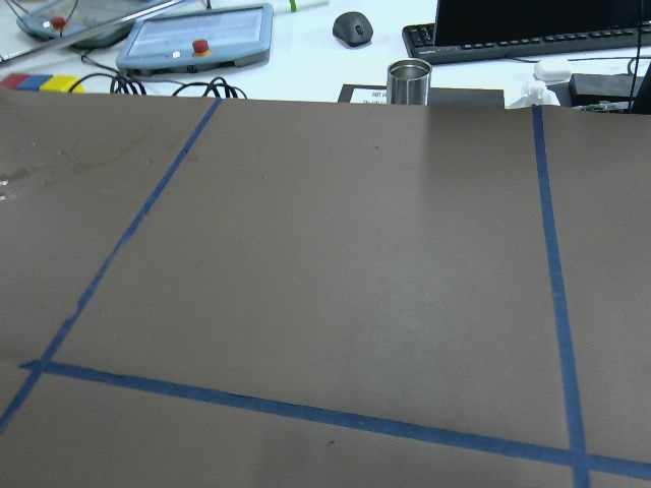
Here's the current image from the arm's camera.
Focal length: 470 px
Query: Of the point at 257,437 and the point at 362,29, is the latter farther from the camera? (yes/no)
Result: yes
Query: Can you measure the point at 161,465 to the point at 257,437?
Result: 66 millimetres
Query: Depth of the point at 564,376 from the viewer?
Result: 335 millimetres
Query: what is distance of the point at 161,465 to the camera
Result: 314 millimetres
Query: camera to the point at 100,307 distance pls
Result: 408 millimetres
